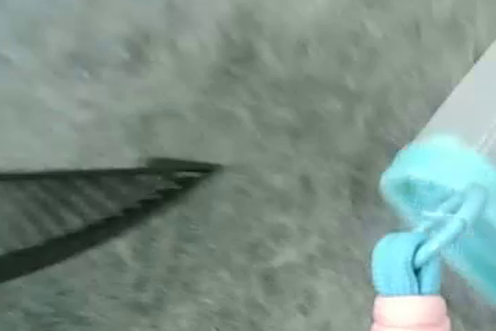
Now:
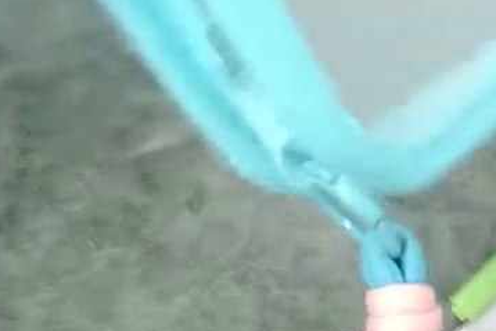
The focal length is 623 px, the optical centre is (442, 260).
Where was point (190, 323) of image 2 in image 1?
out of view
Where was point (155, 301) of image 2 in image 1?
out of view
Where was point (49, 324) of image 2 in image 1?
out of view
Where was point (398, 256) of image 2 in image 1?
moved
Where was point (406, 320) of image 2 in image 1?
moved
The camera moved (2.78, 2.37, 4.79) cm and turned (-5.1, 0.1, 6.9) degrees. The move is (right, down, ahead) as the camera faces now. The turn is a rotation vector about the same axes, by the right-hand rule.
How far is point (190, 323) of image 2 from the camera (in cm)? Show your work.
In image 1: out of view, so can't triangulate
Depth ≈ 21.8 cm
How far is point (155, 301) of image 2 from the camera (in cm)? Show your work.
In image 1: out of view, so can't triangulate
Depth ≈ 21.5 cm
